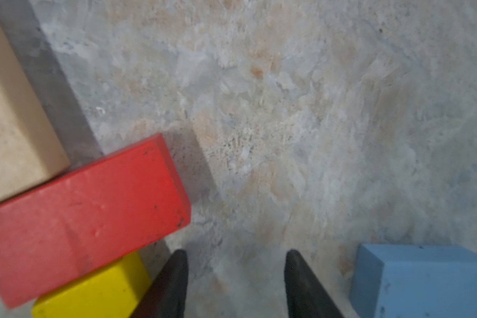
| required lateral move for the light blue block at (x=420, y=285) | Right |
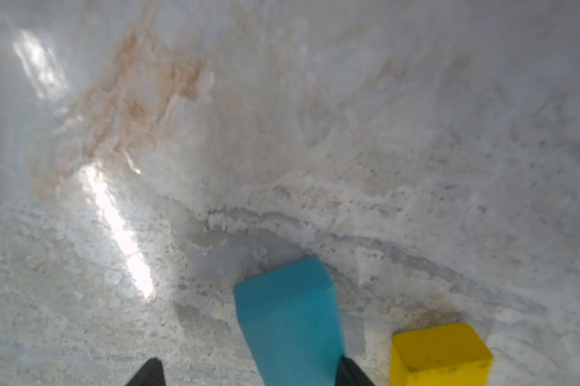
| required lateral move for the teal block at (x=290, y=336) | Right |
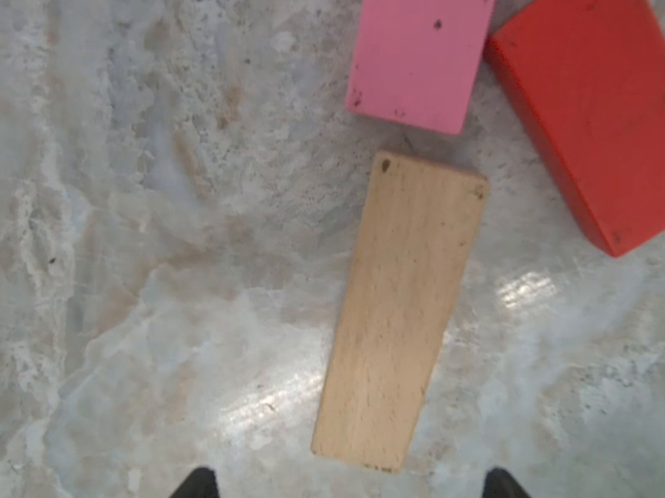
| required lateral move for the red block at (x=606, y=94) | Right |
